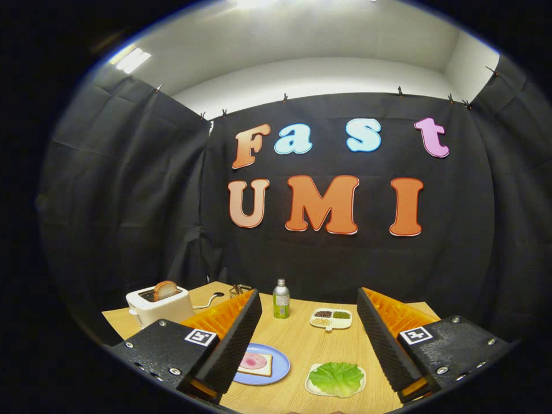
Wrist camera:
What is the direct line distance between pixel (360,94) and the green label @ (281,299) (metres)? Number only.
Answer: 1.331
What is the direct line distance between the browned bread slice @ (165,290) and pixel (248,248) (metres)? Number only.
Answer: 0.689
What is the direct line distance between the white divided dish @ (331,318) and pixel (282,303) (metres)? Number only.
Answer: 0.203
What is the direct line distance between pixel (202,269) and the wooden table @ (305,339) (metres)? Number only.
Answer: 0.951
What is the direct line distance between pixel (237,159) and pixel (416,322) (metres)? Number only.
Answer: 1.338
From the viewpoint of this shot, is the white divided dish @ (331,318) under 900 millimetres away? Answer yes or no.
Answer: yes
